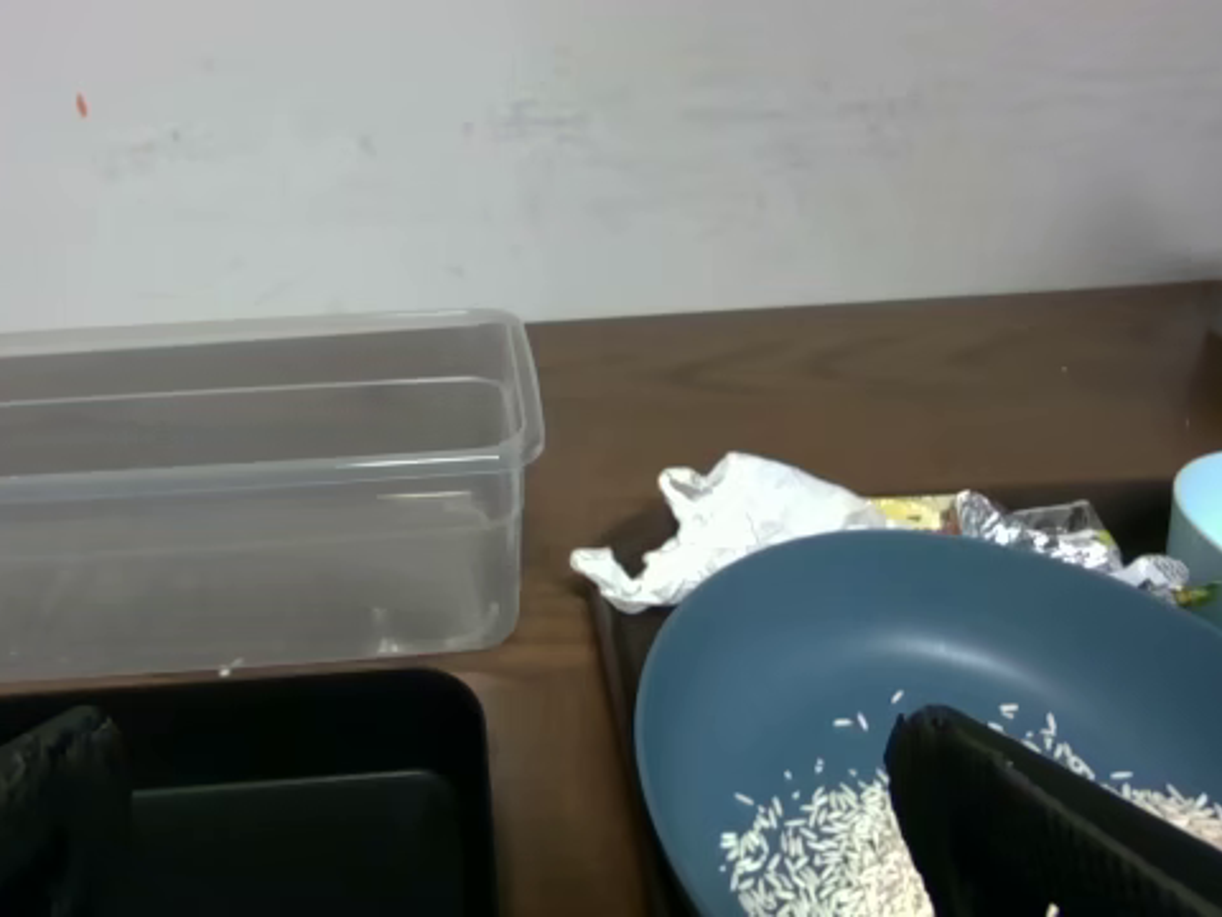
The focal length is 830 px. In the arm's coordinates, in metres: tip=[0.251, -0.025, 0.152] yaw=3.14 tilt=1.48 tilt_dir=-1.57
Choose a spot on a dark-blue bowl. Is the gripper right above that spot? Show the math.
Dark-blue bowl: at (859, 615)
Spot straight below the gripper: below the picture
Error right in the picture ≈ 0.132 m
Error up in the picture ≈ 0.170 m
Picture right, in the arm's axes = (cos(yaw), sin(yaw)) = (cos(3.14), sin(3.14)) = (-1.000, 0.002)
Picture up, in the arm's axes = (-sin(yaw), cos(yaw)) = (-0.002, -1.000)
Move = error right * picture right + error up * picture up = 0.132 * (-1.000, 0.002) + 0.170 * (-0.002, -1.000) = (-0.132, -0.170) m
Goal = tip + move = (0.251, -0.025) + (-0.132, -0.170) = (0.119, -0.195) m
Length of the move = sqrt((-0.132)^2 + (-0.170)^2) = 0.215 m
Lined up (within 0.02 m)? 0.215 >= 0.02, so no
